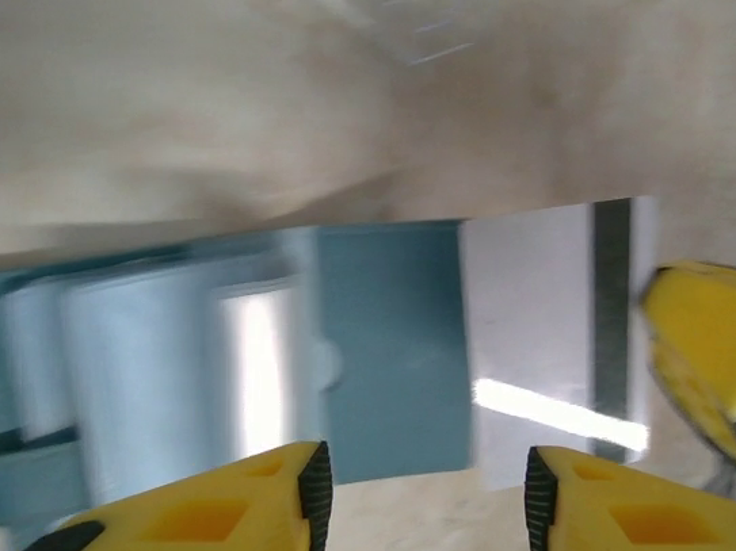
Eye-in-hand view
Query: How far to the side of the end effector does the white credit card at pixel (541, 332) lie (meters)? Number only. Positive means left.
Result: -0.031
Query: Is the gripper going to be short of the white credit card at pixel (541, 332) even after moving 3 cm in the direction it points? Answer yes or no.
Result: Yes
